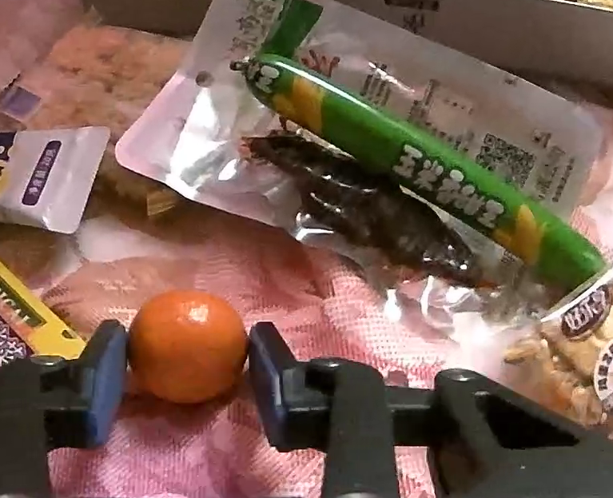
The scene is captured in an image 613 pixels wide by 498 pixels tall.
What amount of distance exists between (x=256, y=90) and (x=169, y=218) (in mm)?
57

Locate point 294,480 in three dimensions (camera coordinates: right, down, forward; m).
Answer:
(-0.001, 0.061, 0.150)

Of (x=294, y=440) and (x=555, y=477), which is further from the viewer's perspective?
(x=294, y=440)

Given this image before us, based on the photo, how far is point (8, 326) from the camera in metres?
0.168

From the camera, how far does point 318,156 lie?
189mm

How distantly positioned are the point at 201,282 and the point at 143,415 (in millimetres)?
49

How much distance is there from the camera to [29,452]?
0.226 ft

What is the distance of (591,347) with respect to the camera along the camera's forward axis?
0.141 meters

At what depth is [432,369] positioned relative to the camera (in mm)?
168

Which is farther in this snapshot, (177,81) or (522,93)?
(177,81)

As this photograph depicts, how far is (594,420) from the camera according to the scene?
135 millimetres

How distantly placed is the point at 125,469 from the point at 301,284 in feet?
0.258

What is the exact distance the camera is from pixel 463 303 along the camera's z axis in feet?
0.595

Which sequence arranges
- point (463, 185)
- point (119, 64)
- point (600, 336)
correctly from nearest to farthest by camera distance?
point (600, 336) < point (463, 185) < point (119, 64)

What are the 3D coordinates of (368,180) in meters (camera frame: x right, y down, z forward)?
(0.020, -0.021, 0.185)

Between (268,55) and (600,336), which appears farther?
(268,55)

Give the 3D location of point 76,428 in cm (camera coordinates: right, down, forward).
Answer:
(-3.9, 3.2, 9.6)

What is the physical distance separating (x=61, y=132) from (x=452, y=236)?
0.144 m

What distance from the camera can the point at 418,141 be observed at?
179 millimetres

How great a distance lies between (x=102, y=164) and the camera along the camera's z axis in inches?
8.18

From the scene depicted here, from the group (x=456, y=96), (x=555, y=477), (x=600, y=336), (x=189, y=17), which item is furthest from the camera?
(x=189, y=17)

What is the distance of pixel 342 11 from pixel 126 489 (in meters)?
0.176

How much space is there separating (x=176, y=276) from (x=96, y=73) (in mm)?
102
